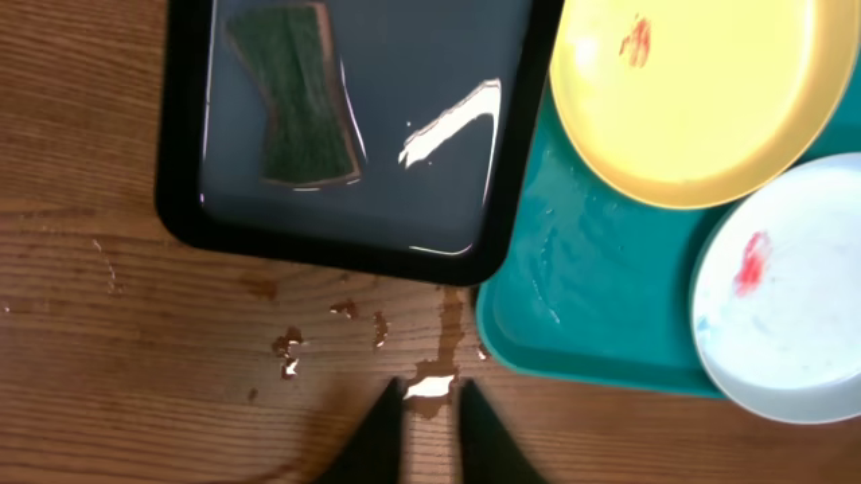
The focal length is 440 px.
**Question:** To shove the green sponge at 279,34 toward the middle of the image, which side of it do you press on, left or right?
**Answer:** left

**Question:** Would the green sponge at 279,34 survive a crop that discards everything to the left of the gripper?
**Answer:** no

